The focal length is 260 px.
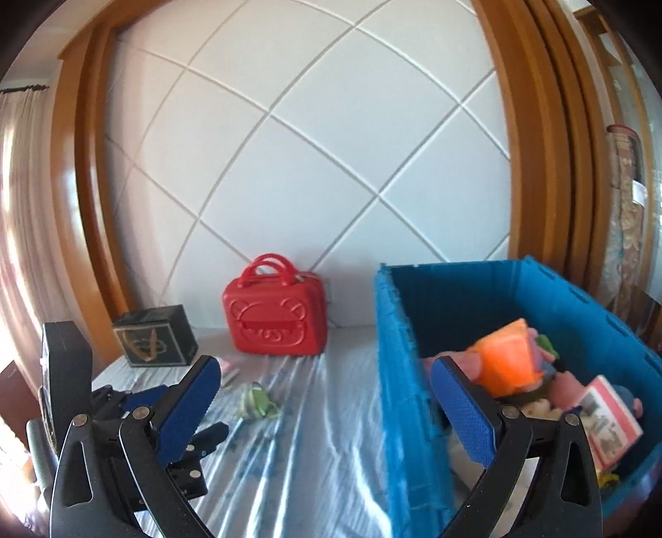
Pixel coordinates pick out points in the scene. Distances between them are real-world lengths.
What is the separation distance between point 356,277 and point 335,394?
0.371 m

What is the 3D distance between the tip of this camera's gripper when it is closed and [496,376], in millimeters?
248

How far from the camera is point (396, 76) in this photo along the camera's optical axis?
0.550 metres

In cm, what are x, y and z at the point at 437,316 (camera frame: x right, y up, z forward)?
(26.5, -8.1, 55.8)

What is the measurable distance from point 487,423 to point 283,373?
66.8cm

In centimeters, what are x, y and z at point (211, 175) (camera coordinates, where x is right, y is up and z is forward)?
(-37.0, 34.7, 71.9)

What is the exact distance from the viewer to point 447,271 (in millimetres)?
525

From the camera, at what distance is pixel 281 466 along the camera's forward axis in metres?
0.403

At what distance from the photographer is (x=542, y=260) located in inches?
23.27

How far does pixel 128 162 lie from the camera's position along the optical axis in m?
0.707

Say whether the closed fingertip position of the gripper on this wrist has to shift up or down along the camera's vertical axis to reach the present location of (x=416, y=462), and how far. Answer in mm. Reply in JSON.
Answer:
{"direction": "down", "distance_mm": 102}

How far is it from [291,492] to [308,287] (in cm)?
48.4

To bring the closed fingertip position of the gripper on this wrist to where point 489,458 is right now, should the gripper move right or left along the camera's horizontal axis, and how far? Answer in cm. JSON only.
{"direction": "right", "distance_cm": 5.1}

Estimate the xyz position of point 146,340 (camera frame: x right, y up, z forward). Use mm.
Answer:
(-581, -189, 664)

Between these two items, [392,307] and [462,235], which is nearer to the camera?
[392,307]

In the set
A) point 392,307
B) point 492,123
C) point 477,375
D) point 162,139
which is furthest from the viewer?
point 162,139

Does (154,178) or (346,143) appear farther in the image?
(154,178)

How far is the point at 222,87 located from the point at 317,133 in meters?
0.373

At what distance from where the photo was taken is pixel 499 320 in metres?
0.543

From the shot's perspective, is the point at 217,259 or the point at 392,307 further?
the point at 217,259

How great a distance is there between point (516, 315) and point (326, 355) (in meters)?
0.543

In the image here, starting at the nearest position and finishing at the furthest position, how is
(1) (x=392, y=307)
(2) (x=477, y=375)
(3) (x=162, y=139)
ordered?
(2) (x=477, y=375) → (1) (x=392, y=307) → (3) (x=162, y=139)

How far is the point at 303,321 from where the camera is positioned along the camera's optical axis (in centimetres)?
67.3

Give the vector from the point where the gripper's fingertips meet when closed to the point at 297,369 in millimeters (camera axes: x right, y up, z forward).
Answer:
(-79, -207, 553)

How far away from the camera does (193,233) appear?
0.801 metres

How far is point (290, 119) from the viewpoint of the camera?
0.636 metres

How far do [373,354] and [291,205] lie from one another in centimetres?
50.5
